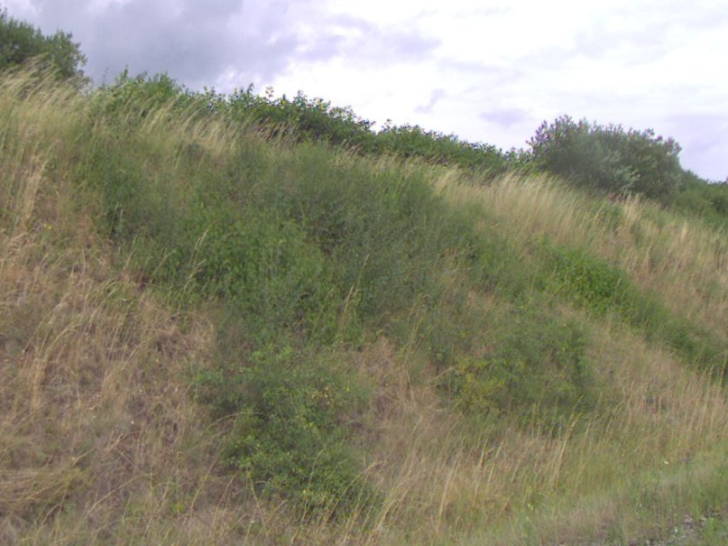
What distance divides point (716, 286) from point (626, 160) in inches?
1109

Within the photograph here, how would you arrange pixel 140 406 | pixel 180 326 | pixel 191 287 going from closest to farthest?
pixel 140 406 < pixel 180 326 < pixel 191 287

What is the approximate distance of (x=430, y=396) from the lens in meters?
10.2

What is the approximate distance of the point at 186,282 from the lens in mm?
9405

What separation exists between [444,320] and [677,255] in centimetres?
1470

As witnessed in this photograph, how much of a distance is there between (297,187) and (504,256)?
4.78m

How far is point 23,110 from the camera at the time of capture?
1126 cm

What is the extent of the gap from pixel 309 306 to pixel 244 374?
2249mm

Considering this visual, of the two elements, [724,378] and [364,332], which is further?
[724,378]

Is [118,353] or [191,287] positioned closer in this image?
[118,353]

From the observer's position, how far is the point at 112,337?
7.93 m

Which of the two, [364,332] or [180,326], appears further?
[364,332]

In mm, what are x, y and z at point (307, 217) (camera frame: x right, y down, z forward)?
(-800, -729, 12479)

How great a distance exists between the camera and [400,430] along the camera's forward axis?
9.07m

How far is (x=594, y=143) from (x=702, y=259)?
2644 centimetres

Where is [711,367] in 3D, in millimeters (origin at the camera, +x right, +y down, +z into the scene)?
(5955, 1606, 16607)

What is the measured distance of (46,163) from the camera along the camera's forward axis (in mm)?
10286

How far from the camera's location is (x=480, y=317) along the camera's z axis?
502 inches

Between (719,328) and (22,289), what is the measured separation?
16.3 metres

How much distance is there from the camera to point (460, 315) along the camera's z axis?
12006 mm

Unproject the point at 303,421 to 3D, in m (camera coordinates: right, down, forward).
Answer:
(-0.50, 1.16, 7.26)

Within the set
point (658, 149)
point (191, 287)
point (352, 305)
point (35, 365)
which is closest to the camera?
point (35, 365)

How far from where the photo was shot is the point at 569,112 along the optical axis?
5234 centimetres
